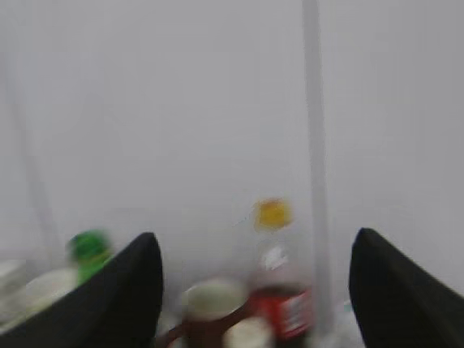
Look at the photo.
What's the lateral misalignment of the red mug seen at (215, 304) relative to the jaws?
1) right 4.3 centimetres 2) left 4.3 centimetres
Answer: 2) left 4.3 centimetres
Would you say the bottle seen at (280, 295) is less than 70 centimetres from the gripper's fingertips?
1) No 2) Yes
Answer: 2) Yes
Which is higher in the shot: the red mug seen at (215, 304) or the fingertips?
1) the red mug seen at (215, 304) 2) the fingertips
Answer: 2) the fingertips
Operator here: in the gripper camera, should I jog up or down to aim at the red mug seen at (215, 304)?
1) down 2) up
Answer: 1) down
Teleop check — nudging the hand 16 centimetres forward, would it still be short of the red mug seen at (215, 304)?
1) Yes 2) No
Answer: 1) Yes
